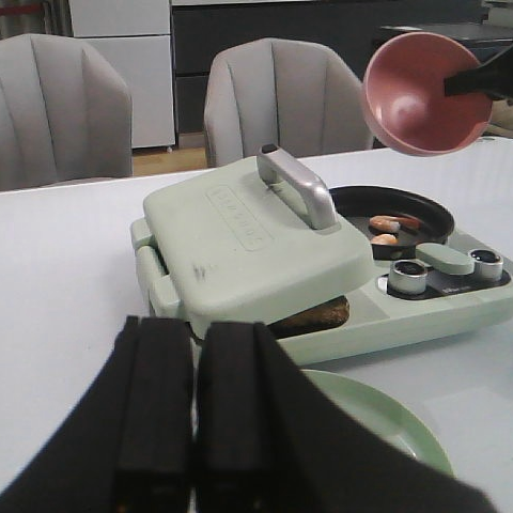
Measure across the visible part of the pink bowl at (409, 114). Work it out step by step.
Actual size ≈ 12.8 cm
Opposite edges: (403, 34), (442, 153)
Apparent size = √((442 − 403)² + (153 − 34)²) = 125 px
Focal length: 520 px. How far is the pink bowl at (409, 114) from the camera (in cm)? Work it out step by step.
Distance = focal length × actual size / apparent size = 520 × 12.8 / 125 = 53.2 cm
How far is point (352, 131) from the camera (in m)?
1.433
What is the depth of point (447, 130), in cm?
52.7
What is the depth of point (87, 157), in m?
1.790
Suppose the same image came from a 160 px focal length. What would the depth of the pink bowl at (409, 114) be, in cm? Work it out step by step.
Distance = focal length × actual size / apparent size = 160 × 12.8 / 125 = 16.4 cm
